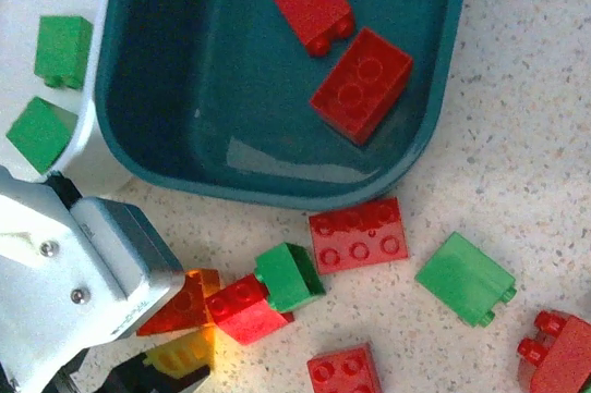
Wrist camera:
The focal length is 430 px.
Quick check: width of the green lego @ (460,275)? Maybe 1.5 inches.
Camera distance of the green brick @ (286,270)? Around 8.5 inches.
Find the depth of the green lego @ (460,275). Its depth is about 8.3 inches.
